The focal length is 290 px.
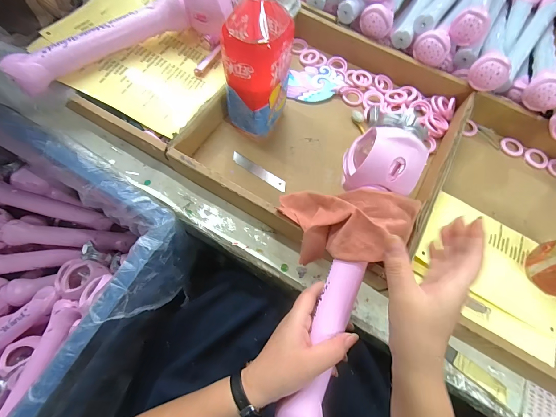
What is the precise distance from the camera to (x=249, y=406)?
0.906ft

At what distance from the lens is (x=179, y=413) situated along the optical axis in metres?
0.291

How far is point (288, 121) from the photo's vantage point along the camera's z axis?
1.639ft

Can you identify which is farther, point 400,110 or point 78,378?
point 400,110

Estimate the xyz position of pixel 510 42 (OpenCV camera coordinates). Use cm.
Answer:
(42.3, -30.2, 53.2)

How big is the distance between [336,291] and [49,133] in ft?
1.503

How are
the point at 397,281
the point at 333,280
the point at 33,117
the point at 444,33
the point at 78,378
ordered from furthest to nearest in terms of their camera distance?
the point at 444,33
the point at 33,117
the point at 78,378
the point at 333,280
the point at 397,281

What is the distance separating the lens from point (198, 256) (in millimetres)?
540

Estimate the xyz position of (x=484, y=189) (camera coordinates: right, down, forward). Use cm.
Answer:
(33.1, -3.1, 46.9)

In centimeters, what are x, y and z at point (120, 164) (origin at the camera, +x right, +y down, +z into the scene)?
(-23.5, -6.6, 43.7)

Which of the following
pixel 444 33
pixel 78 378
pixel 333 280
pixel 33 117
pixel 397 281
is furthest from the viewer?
pixel 444 33

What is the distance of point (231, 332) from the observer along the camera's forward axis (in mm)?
417

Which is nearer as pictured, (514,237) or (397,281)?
(397,281)

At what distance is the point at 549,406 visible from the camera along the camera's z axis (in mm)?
359

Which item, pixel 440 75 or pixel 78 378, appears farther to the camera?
pixel 440 75

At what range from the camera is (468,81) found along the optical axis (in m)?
0.477

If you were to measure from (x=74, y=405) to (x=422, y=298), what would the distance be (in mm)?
468

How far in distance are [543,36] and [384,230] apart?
563 mm

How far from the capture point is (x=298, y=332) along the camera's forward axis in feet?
0.965

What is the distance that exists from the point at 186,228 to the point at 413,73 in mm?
469

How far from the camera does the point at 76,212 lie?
626 millimetres

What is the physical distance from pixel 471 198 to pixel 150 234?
484 millimetres

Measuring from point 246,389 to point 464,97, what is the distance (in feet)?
1.781
